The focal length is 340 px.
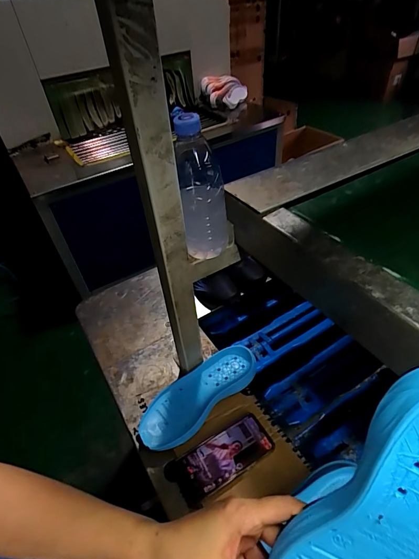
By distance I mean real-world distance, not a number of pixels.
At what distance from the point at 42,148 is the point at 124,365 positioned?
1.356 meters

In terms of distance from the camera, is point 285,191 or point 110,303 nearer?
point 285,191

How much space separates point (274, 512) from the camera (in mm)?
265

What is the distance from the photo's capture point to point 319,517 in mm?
239

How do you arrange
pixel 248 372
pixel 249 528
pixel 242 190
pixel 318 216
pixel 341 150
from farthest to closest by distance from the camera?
pixel 248 372 → pixel 341 150 → pixel 242 190 → pixel 318 216 → pixel 249 528

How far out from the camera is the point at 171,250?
1.543 ft

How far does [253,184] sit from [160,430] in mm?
452

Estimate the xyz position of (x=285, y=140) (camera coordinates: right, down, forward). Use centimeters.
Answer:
(55.1, -100.4, 244.1)

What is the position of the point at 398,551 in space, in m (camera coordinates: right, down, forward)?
(0.129, 0.185, 0.226)

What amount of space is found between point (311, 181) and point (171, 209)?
21.0 centimetres

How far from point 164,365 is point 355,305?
1.592 feet

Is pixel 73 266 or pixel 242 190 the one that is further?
pixel 73 266

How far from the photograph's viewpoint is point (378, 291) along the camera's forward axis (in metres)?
0.332

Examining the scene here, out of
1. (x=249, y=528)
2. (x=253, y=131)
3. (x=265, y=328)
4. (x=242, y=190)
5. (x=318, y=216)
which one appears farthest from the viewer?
(x=253, y=131)

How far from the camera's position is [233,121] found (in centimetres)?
166.5

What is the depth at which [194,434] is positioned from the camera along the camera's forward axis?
0.611 m

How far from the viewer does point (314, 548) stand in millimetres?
247

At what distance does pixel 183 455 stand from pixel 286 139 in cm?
231.4

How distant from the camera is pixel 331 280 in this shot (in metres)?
0.377

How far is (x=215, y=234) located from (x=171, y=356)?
36.9cm

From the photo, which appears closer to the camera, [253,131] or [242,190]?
[242,190]

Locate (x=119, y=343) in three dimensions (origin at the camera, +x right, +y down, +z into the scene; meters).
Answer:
(-0.207, 0.148, 0.779)

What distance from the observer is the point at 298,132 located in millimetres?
2419
